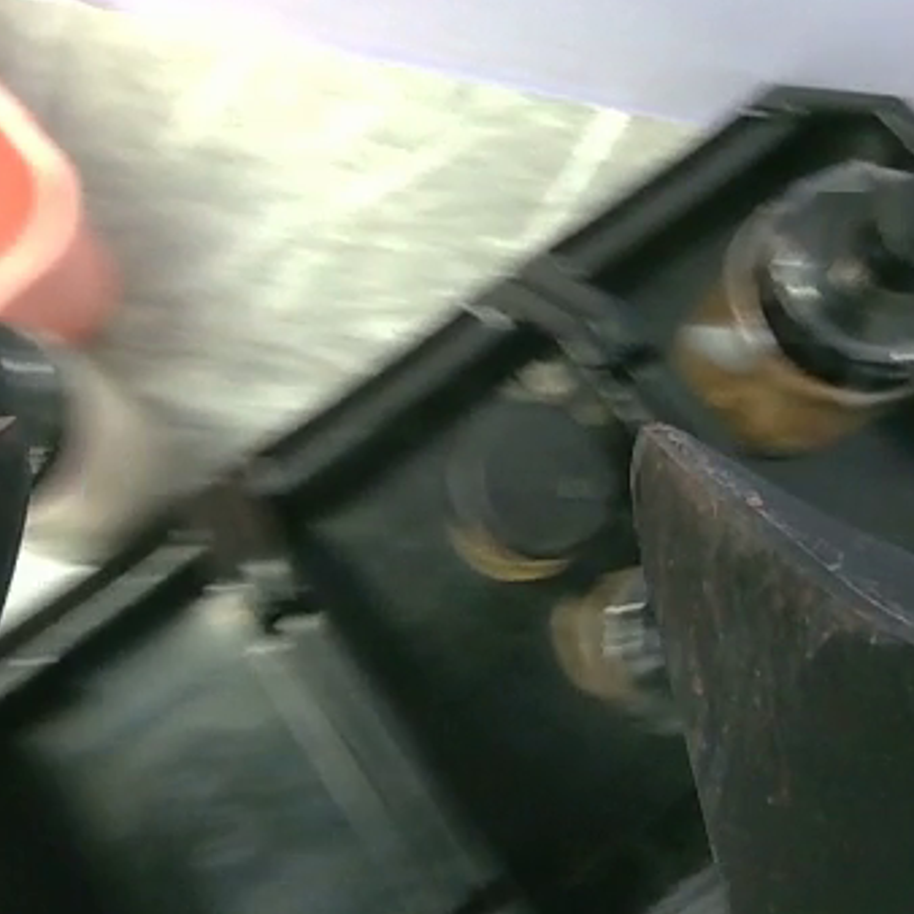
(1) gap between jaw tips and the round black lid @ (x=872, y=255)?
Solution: 6.8 inches
